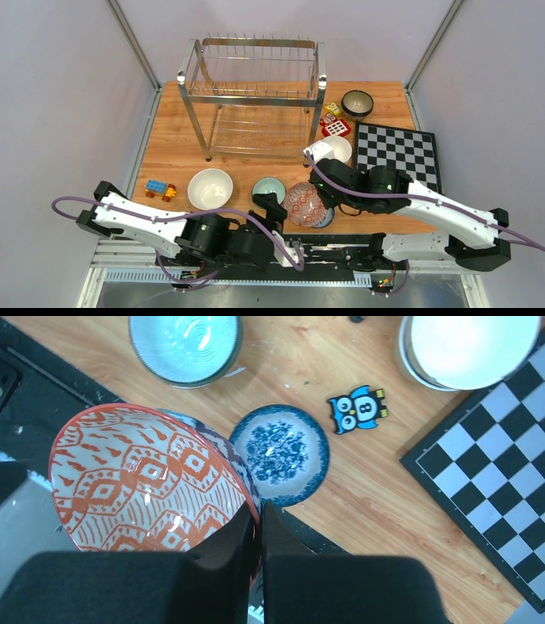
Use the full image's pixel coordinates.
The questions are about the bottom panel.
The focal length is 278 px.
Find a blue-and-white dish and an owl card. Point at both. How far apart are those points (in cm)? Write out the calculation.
Blue-and-white dish: pixel (279, 453), depth ≈ 36.4 cm
Owl card: pixel (357, 409), depth ≈ 34.7 cm
Difference in the image plane ≈ 11.2 cm
Depth difference = 36.4 − 34.7 = 1.7 cm
Straight-line distance = √(difference in the image plane² + depth difference²) = √(11.2² + 1.7²) = 11.3 cm
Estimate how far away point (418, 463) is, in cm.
35.7
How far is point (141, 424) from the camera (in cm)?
14.0
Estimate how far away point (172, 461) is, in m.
0.161
